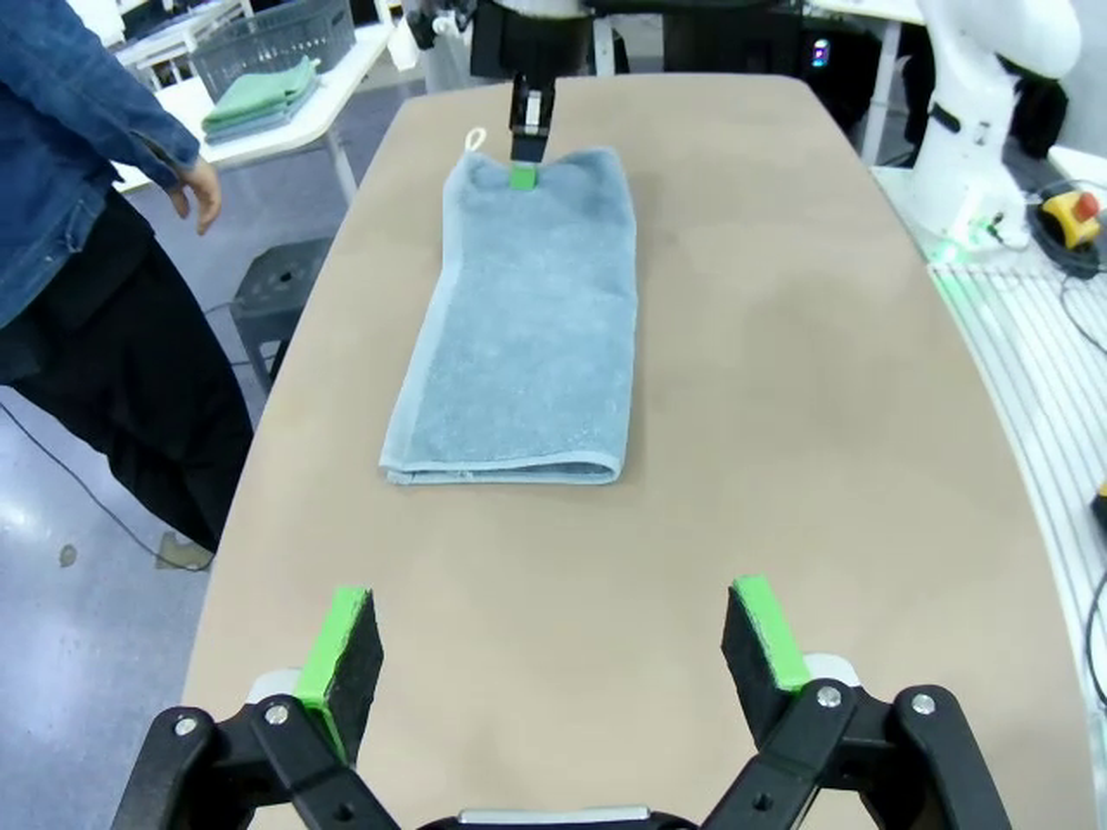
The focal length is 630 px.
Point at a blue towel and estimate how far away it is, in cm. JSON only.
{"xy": [521, 372], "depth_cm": 48.2}
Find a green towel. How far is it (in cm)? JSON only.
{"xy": [260, 94], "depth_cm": 86.9}
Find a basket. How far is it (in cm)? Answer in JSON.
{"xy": [267, 42], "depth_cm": 95.8}
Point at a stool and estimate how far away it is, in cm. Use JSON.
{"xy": [270, 298], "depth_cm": 134.3}
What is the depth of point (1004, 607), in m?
0.323
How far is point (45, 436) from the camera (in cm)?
175.7
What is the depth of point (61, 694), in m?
1.195
